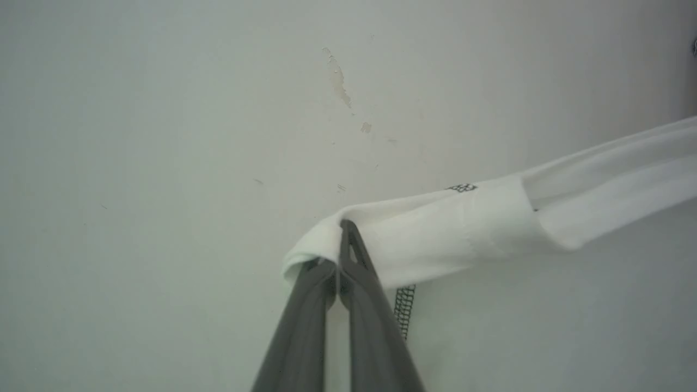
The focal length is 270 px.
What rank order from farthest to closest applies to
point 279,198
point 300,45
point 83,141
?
point 279,198 → point 300,45 → point 83,141

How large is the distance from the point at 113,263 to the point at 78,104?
23.2cm

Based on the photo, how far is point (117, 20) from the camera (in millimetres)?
222

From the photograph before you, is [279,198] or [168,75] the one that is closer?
[168,75]

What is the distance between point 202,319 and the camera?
0.39 meters

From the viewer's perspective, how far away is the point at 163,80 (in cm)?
22.8

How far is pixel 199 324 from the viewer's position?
0.39 meters

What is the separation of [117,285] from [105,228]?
3.70 inches

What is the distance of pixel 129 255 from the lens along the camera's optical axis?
35.0 cm

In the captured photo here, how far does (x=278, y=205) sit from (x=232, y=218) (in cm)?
6.7

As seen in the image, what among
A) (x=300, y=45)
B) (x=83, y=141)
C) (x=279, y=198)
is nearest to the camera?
(x=83, y=141)

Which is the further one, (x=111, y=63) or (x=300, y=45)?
(x=300, y=45)

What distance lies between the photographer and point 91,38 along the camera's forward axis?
21.6cm

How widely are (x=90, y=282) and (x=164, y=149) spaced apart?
0.903 feet

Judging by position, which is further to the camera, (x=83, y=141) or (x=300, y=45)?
(x=300, y=45)

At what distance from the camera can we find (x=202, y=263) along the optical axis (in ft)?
1.24

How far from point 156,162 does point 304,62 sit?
22.1 centimetres

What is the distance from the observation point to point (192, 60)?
9.20 inches

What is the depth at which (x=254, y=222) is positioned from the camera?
393 mm

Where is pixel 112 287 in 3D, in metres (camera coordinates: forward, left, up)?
(0.353, 0.319, -0.136)

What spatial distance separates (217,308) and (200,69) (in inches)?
13.05

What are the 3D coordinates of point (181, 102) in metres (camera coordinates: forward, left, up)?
(0.226, 0.141, 0.073)

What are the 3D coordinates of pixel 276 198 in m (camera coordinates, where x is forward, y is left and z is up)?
(0.400, 0.104, -0.017)
